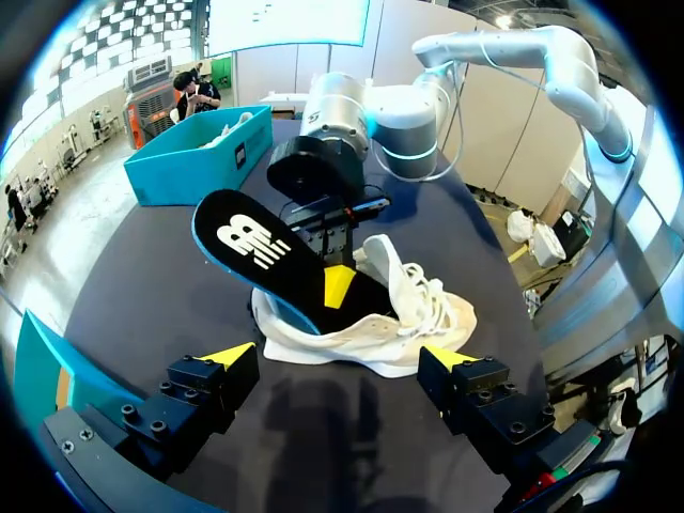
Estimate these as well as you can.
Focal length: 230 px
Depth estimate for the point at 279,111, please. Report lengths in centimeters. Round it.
161
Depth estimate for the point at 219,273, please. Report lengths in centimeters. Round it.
33
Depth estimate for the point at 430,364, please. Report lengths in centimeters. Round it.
9
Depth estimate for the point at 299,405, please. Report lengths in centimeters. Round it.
23
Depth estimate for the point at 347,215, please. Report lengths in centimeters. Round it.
22
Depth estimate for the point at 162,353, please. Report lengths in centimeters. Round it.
23
